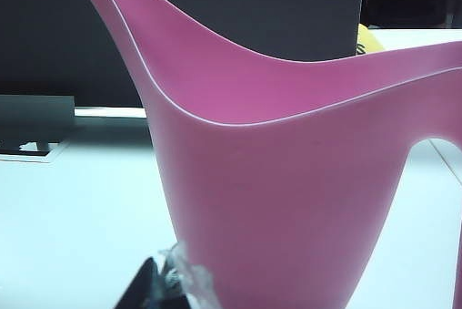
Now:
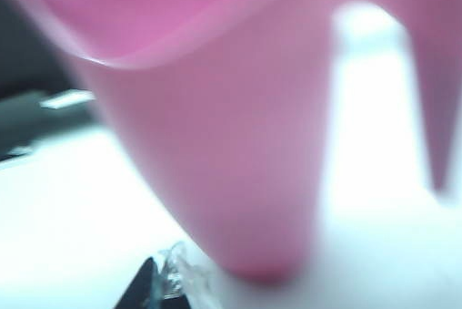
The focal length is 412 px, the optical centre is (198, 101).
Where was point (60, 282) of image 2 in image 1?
[59, 294]
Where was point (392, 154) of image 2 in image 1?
[410, 270]
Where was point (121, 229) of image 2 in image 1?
[129, 260]
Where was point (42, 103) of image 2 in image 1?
[76, 111]
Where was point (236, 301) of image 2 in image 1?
out of view
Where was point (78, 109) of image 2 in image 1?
[107, 126]
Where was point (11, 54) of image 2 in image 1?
[65, 57]
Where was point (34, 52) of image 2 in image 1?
[86, 62]
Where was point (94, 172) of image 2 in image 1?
[112, 194]
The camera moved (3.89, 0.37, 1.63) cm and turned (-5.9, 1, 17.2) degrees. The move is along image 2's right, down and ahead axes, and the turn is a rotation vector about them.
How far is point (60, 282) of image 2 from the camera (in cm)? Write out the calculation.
Same point in image 1: (59, 294)
Lens distortion: small
Without the rotation = (59, 294) rotated by (5.9, -1, -17.2) degrees = (112, 277)
Parallax in x = 112 - 60 = 52 px
Pixels from centre = 112 - 198 = -86 px
Depth = (focal length * move right - pixels from centre * move ahead) / parallax = (412 * 3.89 - (-86) * 1.63) / 52 = (1602.68 - (-140.18)) / 52 = 1742.86 / 52 = 33.5 cm
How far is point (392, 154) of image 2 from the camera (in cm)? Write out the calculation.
Same point in image 1: (410, 270)
Lens distortion: small
Without the rotation = (410, 270) rotated by (5.9, -1, -17.2) degrees = (428, 156)
Parallax in x = 428 - 392 = 36 px
Pixels from centre = 428 - 198 = 230 px
Depth = (focal length * move right - pixels from centre * move ahead) / parallax = (412 * 3.89 - 230 * 1.63) / 36 = (1602.68 - 374.9) / 36 = 1227.78 / 36 = 34.1 cm
